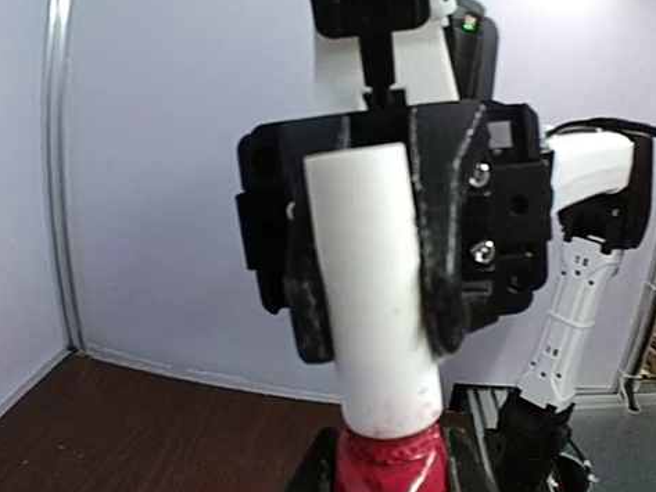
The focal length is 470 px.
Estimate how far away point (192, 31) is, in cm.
62.2
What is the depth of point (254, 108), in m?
0.65
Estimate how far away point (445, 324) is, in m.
0.07
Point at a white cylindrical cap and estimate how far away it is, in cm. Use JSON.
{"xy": [362, 207], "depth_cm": 6.3}
